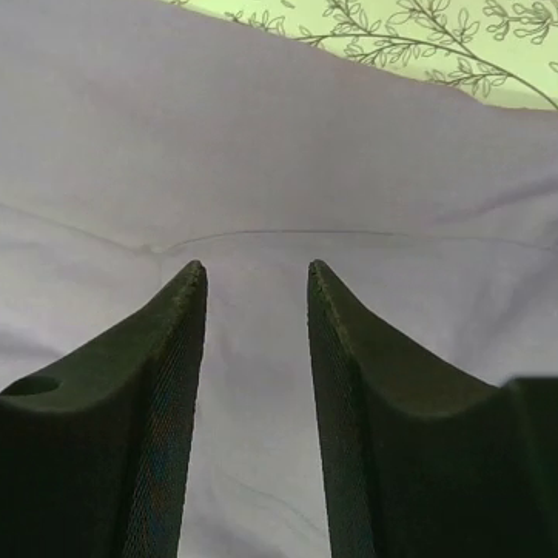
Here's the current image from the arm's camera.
the cloth at column 8, row 142 depth value (centimetres): 27.6
TCP lateral offset to the cloth at column 8, row 142 (centimetres): 11.5 left
